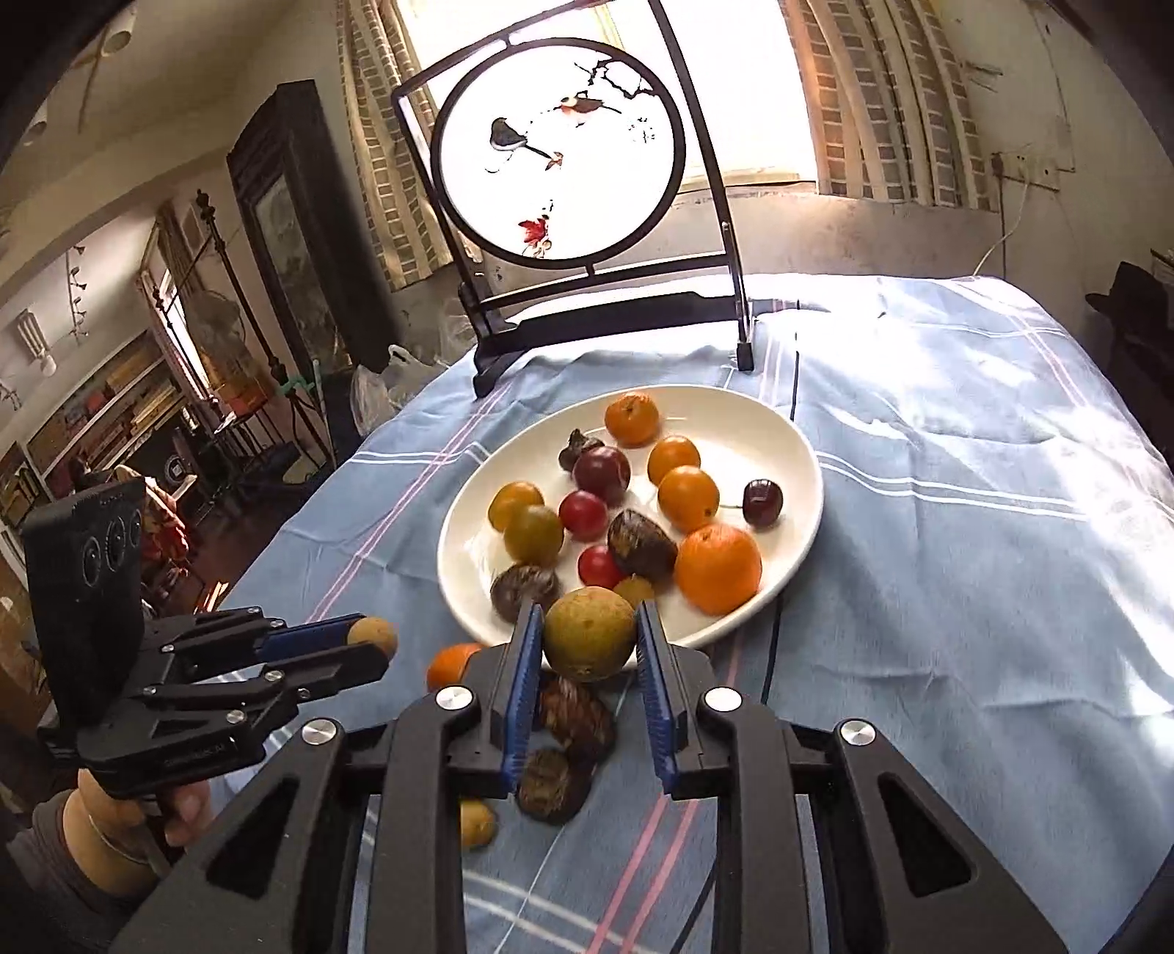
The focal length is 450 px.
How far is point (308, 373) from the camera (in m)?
1.672
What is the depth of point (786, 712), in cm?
18.0
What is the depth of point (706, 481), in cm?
26.6
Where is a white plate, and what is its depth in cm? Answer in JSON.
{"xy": [795, 470], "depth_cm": 26.6}
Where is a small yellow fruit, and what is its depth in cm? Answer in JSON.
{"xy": [478, 821], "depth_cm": 16.3}
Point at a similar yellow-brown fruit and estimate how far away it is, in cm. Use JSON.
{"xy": [588, 635], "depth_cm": 11.2}
